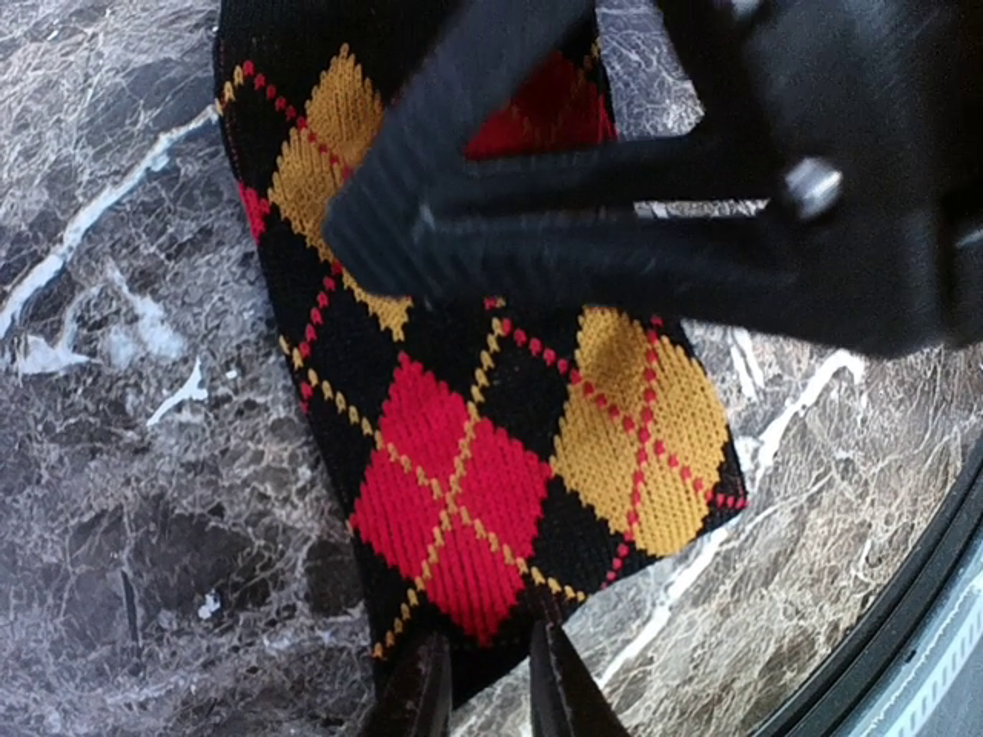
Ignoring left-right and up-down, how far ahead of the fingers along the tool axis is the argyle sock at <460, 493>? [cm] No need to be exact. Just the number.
2
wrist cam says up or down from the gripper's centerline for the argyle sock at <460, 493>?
up
